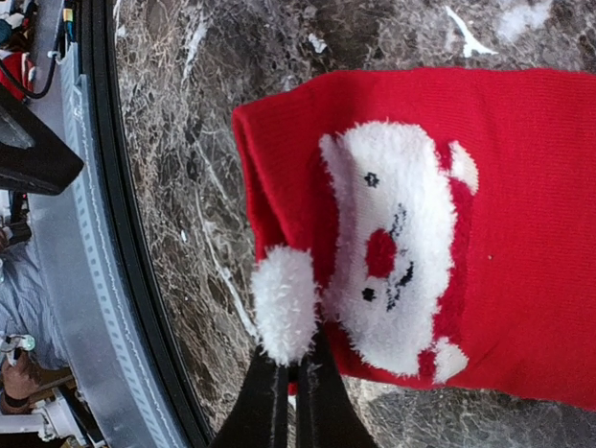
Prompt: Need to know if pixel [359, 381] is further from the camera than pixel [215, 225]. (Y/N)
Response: N

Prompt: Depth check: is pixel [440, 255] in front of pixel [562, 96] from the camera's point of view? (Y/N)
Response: N

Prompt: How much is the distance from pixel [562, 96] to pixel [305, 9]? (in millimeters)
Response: approx. 80mm

